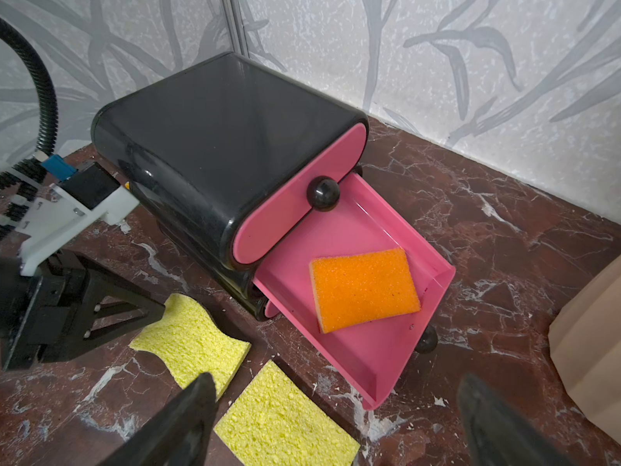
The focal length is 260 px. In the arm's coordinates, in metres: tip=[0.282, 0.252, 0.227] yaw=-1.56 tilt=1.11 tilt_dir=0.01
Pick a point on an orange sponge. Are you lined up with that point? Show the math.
Orange sponge: at (364, 288)
Spot straight below the gripper: (333, 425)
Offset right in the image ~ 0.031 m
Offset up in the image ~ 0.113 m
Image right, in the arm's axes = (cos(yaw), sin(yaw)) = (cos(-1.56), sin(-1.56)) = (0.011, -1.000)
Image up, in the arm's axes = (-sin(yaw), cos(yaw)) = (1.000, 0.011)
Move = offset right * image right + offset up * image up = 0.031 * (0.011, -1.000) + 0.113 * (1.000, 0.011) = (0.113, -0.030) m
New position = tip + move = (0.282, 0.252) + (0.113, -0.030) = (0.395, 0.222) m
Length of the move = sqrt(0.113**2 + (-0.030)**2) = 0.117 m
Lined up (within 0.02 m)? 0.117 >= 0.02, so no
